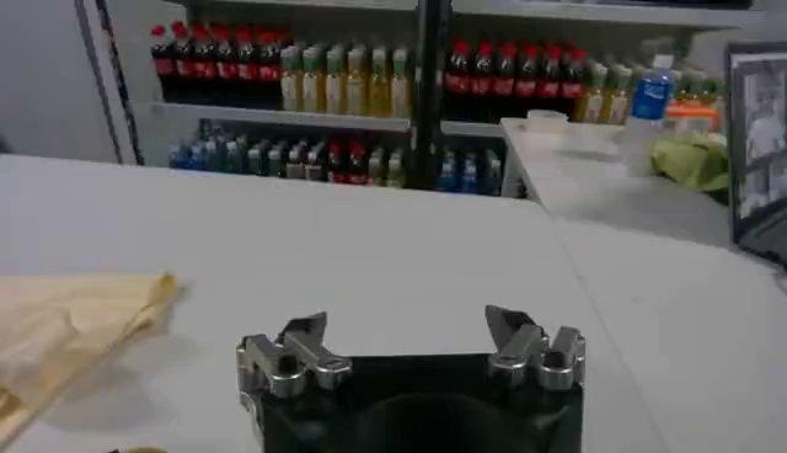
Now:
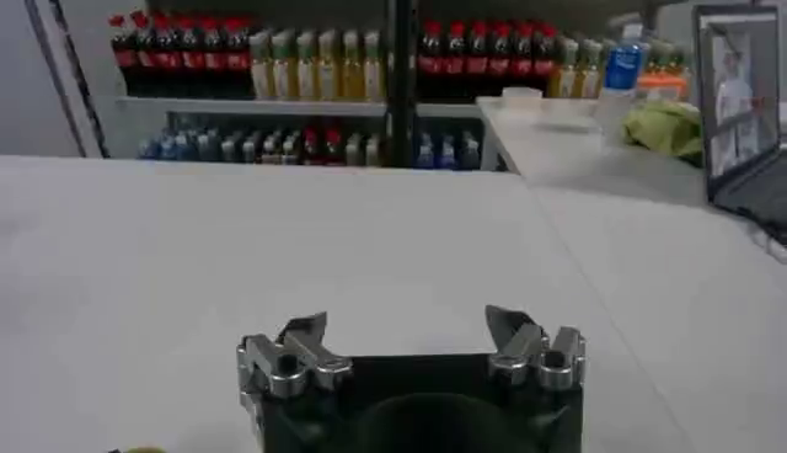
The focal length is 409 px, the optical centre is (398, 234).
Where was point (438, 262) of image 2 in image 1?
[450, 291]
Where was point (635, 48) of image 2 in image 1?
[664, 79]
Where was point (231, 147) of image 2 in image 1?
[258, 154]
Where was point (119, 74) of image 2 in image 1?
[157, 81]
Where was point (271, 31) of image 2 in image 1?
[302, 45]
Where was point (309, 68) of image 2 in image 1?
[337, 82]
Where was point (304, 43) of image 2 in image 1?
[333, 58]
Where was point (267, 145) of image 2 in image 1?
[292, 155]
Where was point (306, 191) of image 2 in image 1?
[326, 209]
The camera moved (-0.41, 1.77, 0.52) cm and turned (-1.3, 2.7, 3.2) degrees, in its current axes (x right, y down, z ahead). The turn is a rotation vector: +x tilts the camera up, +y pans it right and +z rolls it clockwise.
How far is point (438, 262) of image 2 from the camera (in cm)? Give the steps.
Same point in image 1: (450, 291)
Lens distortion: small
Corrected for the turn = (450, 291) rotated by (1.3, -2.7, -3.2) degrees = (433, 279)
Shift in y = 279 - 262 = 17 px
Pixels from centre = 279 - 234 = 45 px
Depth = (focal length · move down - pixels from centre · move ahead) / shift = (409 · 1.77 - 45 · 0.52) / 17 = (723.93 - 23.4) / 17 = 700.53 / 17 = 41.2 cm
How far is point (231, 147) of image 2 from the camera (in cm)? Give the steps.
Same point in image 1: (258, 154)
Lens distortion: small
Corrected for the turn = (258, 154) rotated by (1.3, -2.7, -3.2) degrees = (231, 151)
Shift in y = 151 - 147 = 4 px, too small to triangulate
Estimated depth ≈ 140.2 cm
